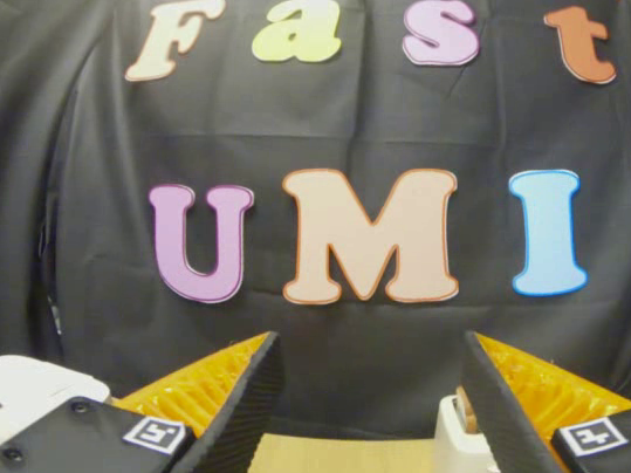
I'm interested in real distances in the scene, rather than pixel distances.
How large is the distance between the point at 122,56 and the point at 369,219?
0.954 metres

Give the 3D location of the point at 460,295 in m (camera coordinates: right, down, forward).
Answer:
(0.312, 0.155, 0.779)

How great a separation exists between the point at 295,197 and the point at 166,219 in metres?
0.336

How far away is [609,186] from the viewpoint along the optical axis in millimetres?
711

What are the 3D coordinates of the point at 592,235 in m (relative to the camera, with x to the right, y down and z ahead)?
(0.642, 0.021, 0.713)

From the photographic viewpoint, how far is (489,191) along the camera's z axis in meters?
0.785

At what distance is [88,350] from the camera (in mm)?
808

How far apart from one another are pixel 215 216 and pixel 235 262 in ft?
0.421

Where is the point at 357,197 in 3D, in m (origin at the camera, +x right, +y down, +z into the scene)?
(0.090, -0.095, 0.799)

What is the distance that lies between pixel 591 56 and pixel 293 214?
0.970 meters

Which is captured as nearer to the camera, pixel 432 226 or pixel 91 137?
pixel 432 226

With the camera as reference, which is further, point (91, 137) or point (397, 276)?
point (91, 137)

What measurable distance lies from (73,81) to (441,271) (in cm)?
116.8

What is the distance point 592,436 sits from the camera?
0.196ft

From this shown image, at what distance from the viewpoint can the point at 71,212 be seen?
2.722ft

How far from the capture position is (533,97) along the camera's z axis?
0.773 m

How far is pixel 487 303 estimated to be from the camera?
765 mm

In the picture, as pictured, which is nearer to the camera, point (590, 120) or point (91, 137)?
point (590, 120)

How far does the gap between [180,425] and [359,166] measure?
766 mm

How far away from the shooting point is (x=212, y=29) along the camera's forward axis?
90.8 cm

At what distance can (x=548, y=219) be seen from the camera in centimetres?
74.0
